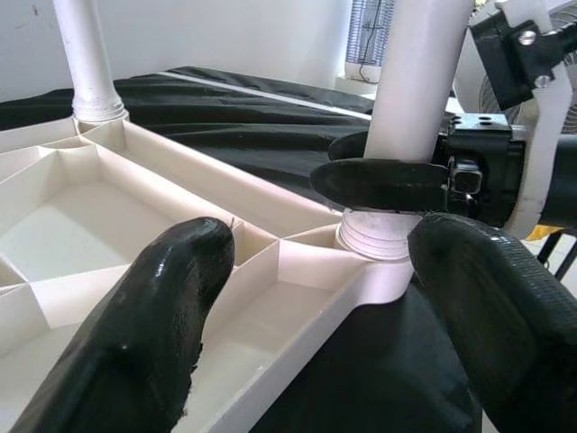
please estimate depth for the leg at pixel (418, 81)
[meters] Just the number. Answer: 0.174
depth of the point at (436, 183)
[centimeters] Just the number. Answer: 17.3
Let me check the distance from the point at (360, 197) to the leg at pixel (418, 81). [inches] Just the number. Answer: 2.5
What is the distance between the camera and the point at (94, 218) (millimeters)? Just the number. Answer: 299
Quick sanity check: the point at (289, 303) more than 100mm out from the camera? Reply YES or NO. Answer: YES
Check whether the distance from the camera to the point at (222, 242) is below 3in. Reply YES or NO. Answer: NO
